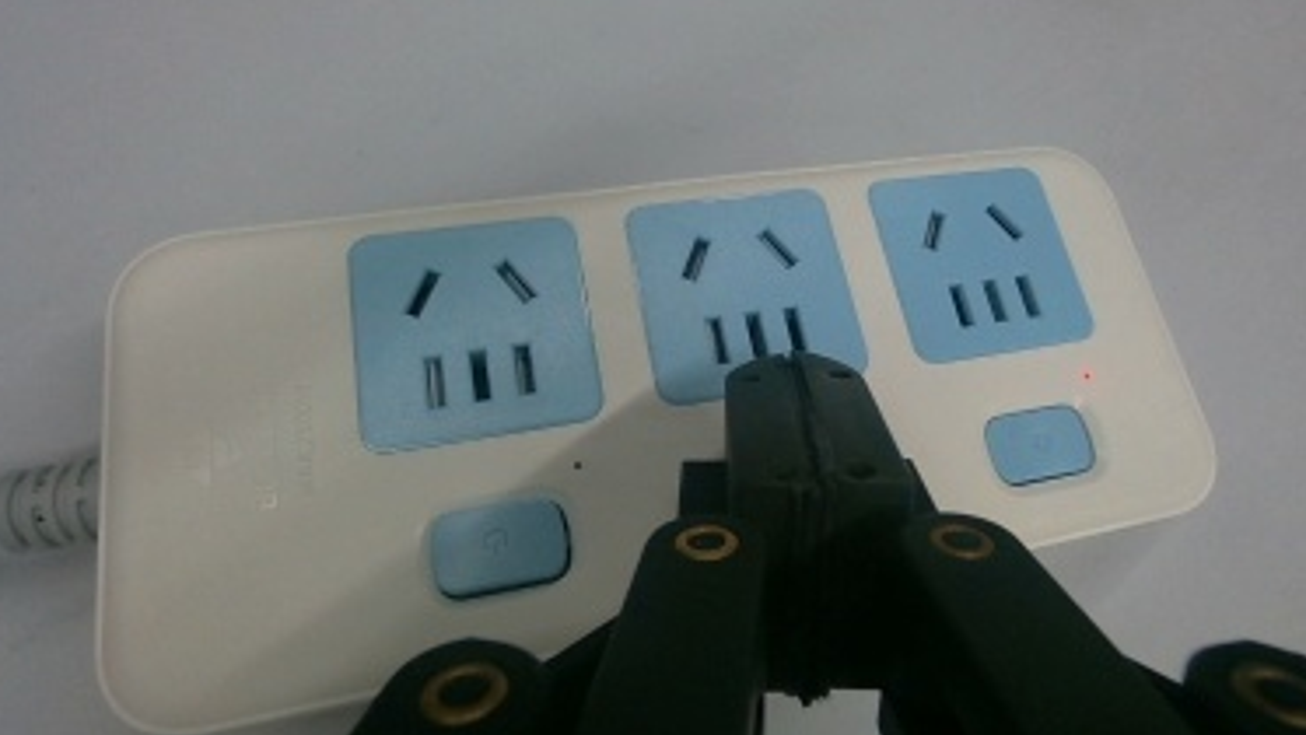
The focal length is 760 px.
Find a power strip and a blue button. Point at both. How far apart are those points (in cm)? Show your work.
Power strip: pixel (414, 386), depth ≈ 10.9 cm
Blue button: pixel (1041, 446), depth ≈ 12.1 cm
Gap across the image ≈ 9.6 cm
Depth gap = 12.1 − 10.9 = 1.2 cm
Distance = √(gap across the image² + depth gap²) = √(9.6² + 1.2²) = 9.7 cm
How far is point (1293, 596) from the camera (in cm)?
15.3
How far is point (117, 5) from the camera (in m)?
0.157
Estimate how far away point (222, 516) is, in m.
0.101
